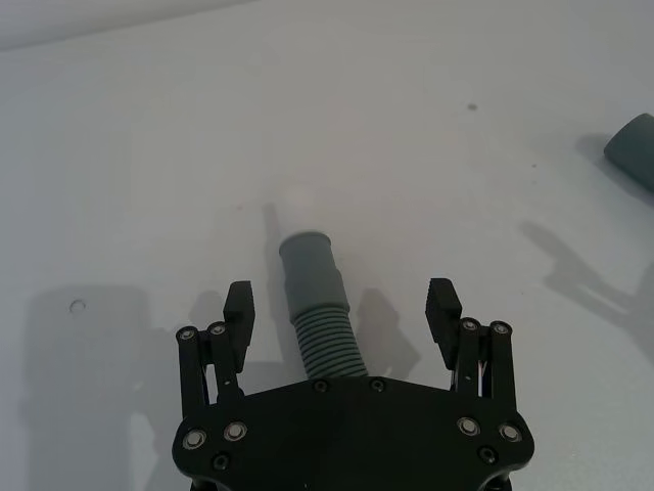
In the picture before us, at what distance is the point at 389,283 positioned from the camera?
177 mm

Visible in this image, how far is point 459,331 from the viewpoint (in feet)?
0.468

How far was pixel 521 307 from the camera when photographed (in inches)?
6.91

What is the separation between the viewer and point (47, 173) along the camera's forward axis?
186 millimetres

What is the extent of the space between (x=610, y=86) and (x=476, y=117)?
10.0 centimetres

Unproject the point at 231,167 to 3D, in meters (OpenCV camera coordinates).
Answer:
(-0.047, -0.039, 0.198)

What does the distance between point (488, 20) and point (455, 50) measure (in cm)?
4.5

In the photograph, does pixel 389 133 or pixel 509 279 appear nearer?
pixel 509 279

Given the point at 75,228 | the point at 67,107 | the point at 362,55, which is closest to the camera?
the point at 75,228

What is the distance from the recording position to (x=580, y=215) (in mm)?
201

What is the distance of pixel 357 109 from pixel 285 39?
69 millimetres

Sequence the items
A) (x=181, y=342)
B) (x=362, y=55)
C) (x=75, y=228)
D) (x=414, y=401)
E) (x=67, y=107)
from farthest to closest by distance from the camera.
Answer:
1. (x=362, y=55)
2. (x=67, y=107)
3. (x=75, y=228)
4. (x=181, y=342)
5. (x=414, y=401)

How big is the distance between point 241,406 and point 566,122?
0.235 metres

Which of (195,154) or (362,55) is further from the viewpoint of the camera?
(362,55)

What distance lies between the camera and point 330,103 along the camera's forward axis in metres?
0.224

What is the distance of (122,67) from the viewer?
222 millimetres

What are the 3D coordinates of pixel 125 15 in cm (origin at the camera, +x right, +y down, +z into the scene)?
(-12.4, -14.2, 24.5)

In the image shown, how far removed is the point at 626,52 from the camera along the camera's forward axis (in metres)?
0.269

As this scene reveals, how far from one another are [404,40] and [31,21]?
222mm

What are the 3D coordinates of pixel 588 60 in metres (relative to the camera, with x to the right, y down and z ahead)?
(0.172, -0.122, 0.262)

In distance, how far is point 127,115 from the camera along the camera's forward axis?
20.7 centimetres

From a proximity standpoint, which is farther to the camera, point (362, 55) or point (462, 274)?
point (362, 55)

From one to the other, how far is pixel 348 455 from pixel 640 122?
210 millimetres
